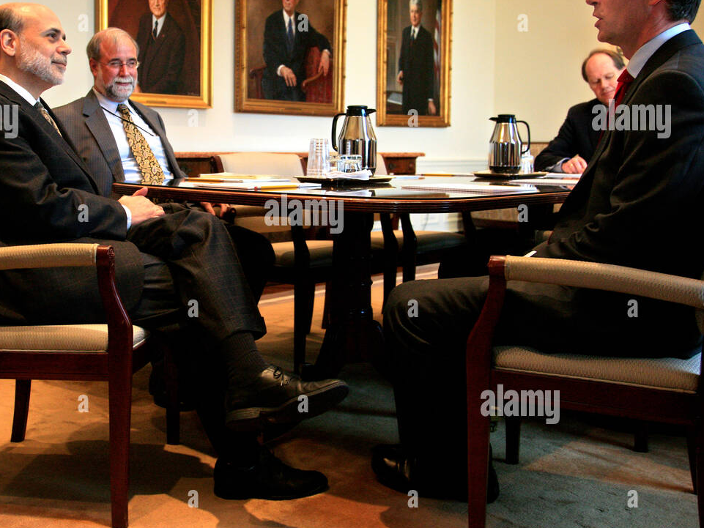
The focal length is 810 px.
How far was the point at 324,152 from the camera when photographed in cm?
305

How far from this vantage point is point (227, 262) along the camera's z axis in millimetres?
2296

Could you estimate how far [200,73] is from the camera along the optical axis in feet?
18.8

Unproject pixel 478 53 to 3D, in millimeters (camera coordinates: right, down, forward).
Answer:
(1268, -2123, 8175)

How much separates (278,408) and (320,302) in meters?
3.23

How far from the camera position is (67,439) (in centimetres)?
275

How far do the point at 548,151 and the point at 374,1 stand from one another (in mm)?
2962

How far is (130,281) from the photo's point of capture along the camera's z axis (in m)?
2.20

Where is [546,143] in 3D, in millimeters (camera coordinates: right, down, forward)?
(1875, -1166, 7906)

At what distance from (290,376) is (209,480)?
1.65 ft

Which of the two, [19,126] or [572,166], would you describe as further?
[572,166]

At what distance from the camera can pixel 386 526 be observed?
2.14 meters

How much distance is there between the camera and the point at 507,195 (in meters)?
2.66

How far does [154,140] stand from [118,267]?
6.27 feet

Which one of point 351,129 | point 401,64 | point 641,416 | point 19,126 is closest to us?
point 641,416

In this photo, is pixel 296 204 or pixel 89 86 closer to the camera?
pixel 296 204

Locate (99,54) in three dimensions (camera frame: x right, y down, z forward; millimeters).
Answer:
(-1241, -1030, 3872)

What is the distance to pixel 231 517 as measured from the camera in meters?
2.16

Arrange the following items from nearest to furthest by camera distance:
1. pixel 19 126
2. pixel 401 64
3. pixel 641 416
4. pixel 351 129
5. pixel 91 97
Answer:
pixel 641 416, pixel 19 126, pixel 351 129, pixel 91 97, pixel 401 64

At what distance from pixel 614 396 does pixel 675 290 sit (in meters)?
0.28

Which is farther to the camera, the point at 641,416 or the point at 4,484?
the point at 4,484

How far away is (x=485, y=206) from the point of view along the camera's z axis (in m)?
2.52

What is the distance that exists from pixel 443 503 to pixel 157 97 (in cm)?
402
